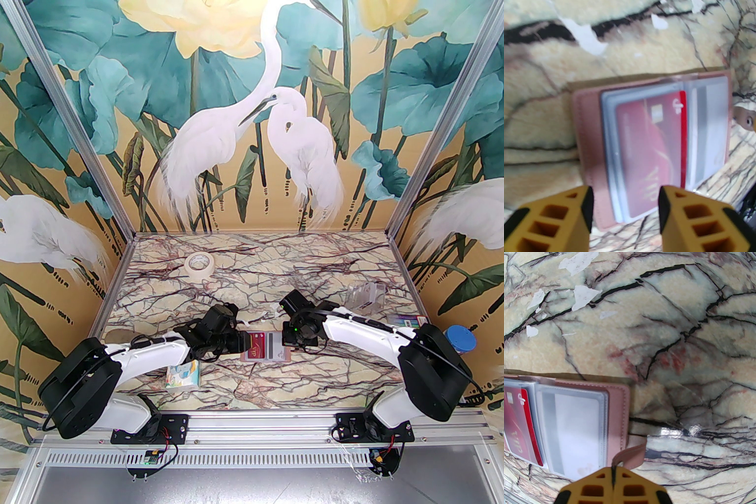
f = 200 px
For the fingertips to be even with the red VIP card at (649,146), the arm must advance 3.0 centimetres.
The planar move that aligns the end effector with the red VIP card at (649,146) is 2.1 centimetres right and 0.1 centimetres up.
